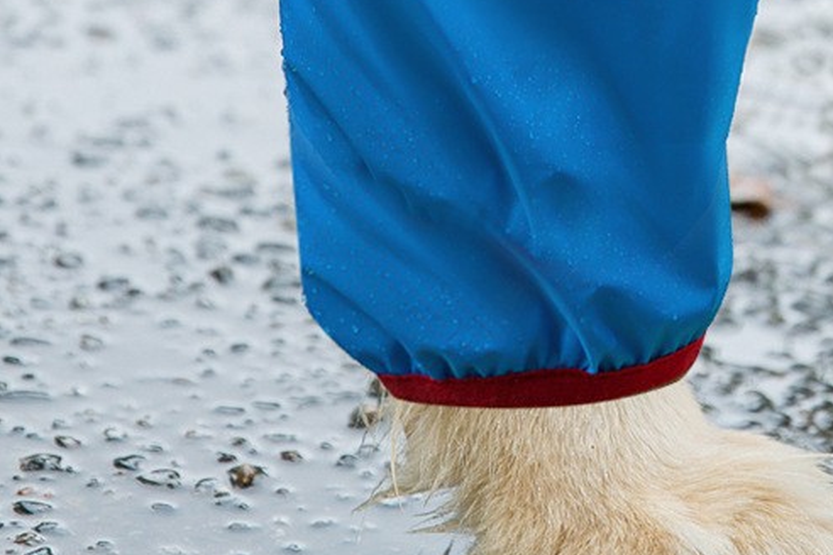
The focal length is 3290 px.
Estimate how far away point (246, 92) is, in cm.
99.7
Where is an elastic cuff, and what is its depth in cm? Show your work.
Pixel: (544, 384)
Opposite edges: (391, 395), (689, 368)
Span in pixels = √((689 − 391)² + (395 − 368)²) = 299 px
True span ≈ 6.5 cm
Depth = focal length × true span / span in pixels = 3290 × 6.5 / 299 = 71.5 cm
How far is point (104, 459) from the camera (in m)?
0.78
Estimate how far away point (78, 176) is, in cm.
92.6
